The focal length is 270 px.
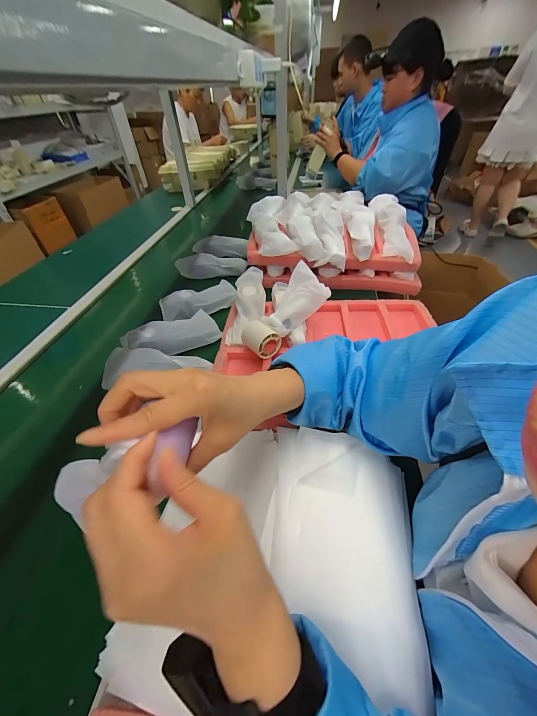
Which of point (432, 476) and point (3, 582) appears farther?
point (3, 582)

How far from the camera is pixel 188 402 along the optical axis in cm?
19.9

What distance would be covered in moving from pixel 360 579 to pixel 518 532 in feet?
0.512

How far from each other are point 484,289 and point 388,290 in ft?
2.789

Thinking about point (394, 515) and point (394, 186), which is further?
point (394, 186)

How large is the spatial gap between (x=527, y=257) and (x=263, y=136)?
7.603 ft

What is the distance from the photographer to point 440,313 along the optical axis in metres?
1.291

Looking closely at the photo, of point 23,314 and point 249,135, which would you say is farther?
point 249,135

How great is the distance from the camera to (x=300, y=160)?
1.658 meters

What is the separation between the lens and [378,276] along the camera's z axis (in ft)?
2.193

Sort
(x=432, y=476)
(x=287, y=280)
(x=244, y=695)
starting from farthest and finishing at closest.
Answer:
(x=287, y=280) > (x=432, y=476) > (x=244, y=695)

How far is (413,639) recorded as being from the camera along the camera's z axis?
235mm

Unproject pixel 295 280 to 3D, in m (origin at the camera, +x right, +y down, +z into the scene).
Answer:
(0.051, -0.151, 0.519)

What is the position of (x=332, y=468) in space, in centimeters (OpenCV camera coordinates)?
(8.0, 13.8, 33.4)

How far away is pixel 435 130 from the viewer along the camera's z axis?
100.5 centimetres

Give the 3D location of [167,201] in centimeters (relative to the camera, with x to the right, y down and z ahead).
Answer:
(-49.7, -76.7, 131.6)

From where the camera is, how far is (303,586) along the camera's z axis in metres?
0.257

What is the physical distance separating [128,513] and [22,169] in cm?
285.0

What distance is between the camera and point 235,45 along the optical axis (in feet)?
1.581

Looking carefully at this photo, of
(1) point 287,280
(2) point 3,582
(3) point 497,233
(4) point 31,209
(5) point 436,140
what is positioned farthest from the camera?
(3) point 497,233

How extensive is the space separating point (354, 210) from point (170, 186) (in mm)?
1045

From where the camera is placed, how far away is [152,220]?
125.3 centimetres

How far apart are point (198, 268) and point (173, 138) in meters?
0.741
